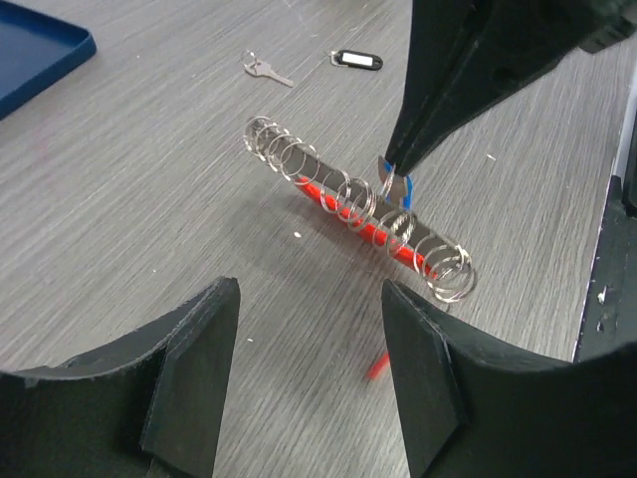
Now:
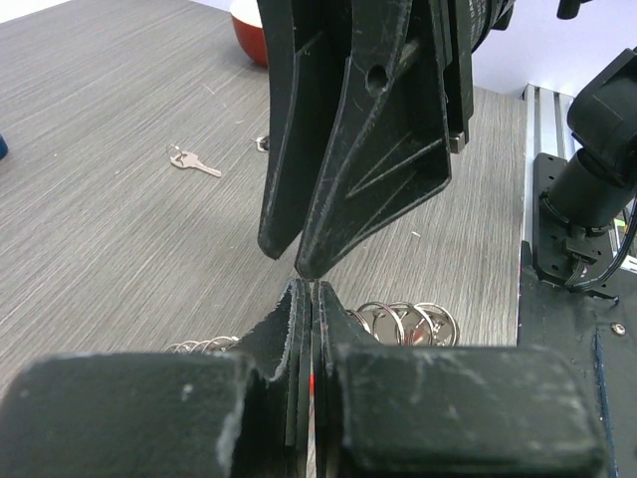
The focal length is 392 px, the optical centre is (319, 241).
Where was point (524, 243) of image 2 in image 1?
[614, 178]
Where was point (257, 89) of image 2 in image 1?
[334, 4]
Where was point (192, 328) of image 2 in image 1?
[257, 220]
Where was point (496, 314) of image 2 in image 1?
[571, 243]
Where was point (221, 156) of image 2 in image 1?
[294, 67]
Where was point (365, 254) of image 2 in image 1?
[435, 171]
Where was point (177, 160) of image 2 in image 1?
[251, 68]
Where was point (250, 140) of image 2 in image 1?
[324, 54]
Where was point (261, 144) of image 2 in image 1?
[335, 58]
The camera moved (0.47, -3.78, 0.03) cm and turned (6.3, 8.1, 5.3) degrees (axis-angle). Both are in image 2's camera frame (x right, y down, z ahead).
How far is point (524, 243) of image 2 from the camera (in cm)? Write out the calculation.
In image 1: (614, 178)
Lens distortion: small
Without the rotation = (614, 178) rotated by (-6.3, -8.1, -5.3) degrees = (528, 203)
Parallax in y = 203 − 243 = -40 px
Pixels from centre = 203 − 241 = -38 px
Depth = (focal length × move down − pixels from centre × move ahead) ÷ parallax = (392 × (-3.78) − (-38) × 0.03) ÷ (-40) = (-1481.76 − (-1.14)) ÷ (-40) = -1480.62 ÷ (-40) = 37.0 cm
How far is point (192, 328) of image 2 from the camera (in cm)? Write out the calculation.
In image 1: (257, 220)
Lens distortion: small
Without the rotation = (257, 220) rotated by (-6.3, -8.1, -5.3) degrees = (199, 272)
Parallax in y = 272 − 328 = -56 px
Pixels from centre = 272 − 241 = 31 px
Depth = (focal length × move down − pixels from centre × move ahead) ÷ parallax = (392 × (-3.78) − 31 × 0.03) ÷ (-56) = (-1481.76 − 0.93) ÷ (-56) = -1482.69 ÷ (-56) = 26.5 cm
